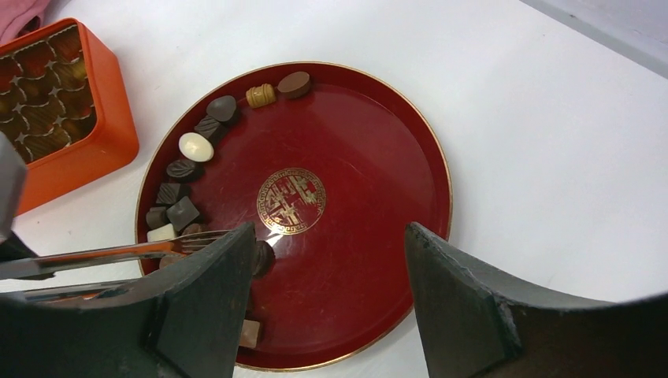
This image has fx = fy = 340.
Which side of the fingers is the chocolate @ x=184, y=169 on, and how far over (centimeters)? Format: JSON Positive means left.
Answer:
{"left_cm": 15.1}
Which side of the fingers is the orange compartmented box @ x=65, y=116 on, and how far over (centimeters)? Format: JSON Positive means left.
Answer:
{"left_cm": 28.9}
Which side of the fingers is the red plate @ x=337, y=147 on, and how far over (centimeters)? Format: JSON Count left as positive.
Answer:
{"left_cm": -0.7}
Give me the depth of the red plate @ x=337, y=147. (Unit: centimeters) Format: JSON
Answer:
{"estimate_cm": 35.1}
What's the distance from my viewpoint to the orange compartmented box @ x=65, y=116 (centimeters)? Format: JSON
Answer:
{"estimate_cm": 36.8}
